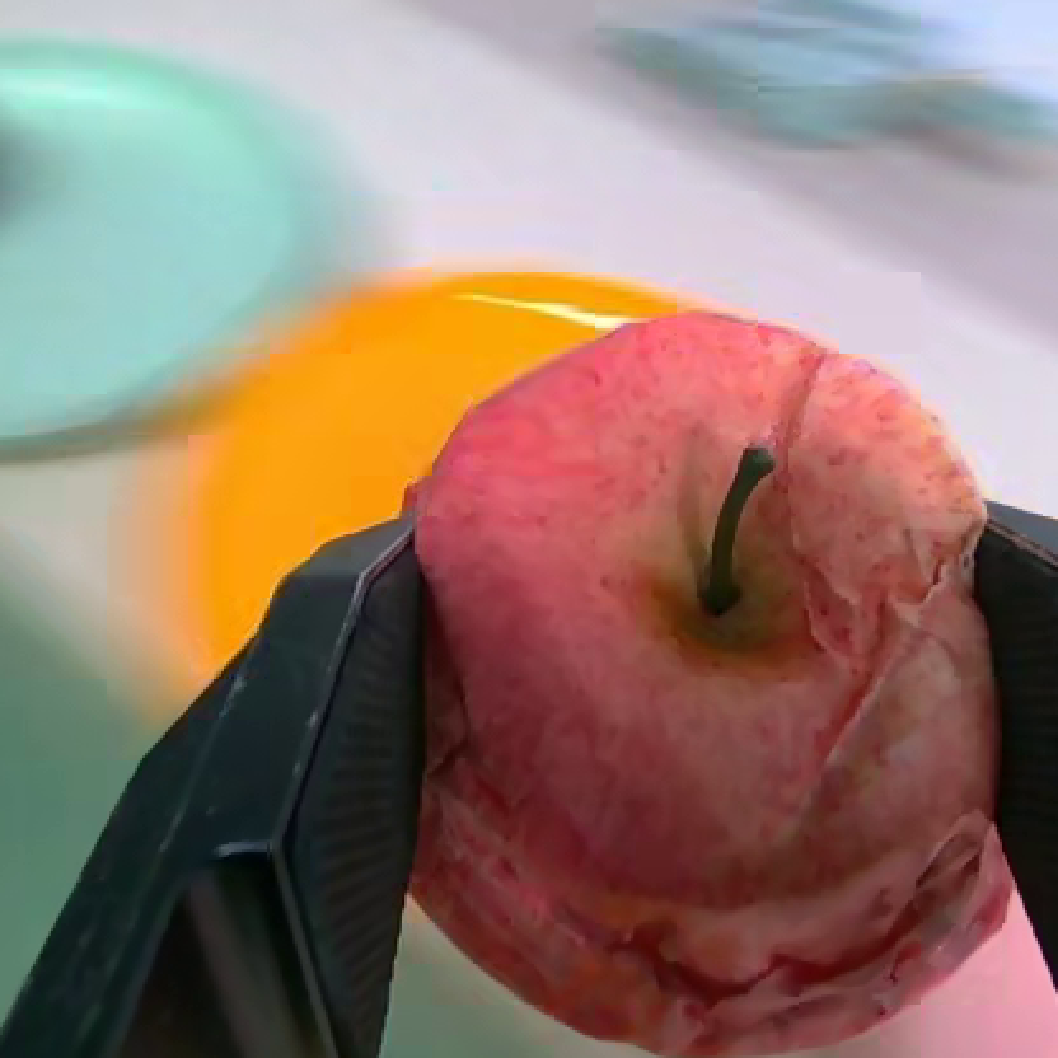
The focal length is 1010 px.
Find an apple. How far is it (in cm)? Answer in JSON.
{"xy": [710, 812], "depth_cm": 7.5}
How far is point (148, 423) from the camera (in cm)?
27.4
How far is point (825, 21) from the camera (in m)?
0.494
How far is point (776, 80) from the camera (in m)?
0.464
